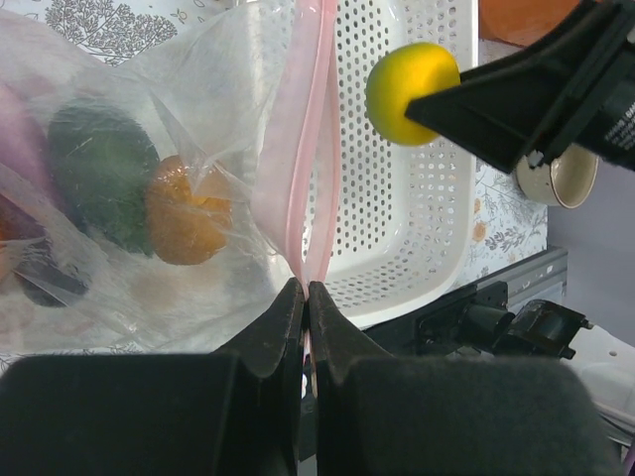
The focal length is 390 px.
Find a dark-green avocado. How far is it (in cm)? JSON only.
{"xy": [104, 161], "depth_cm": 27.5}
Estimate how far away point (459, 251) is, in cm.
40.3
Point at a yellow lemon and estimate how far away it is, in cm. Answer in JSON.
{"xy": [418, 69], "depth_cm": 26.1}
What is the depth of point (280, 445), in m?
0.064
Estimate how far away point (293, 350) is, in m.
0.083
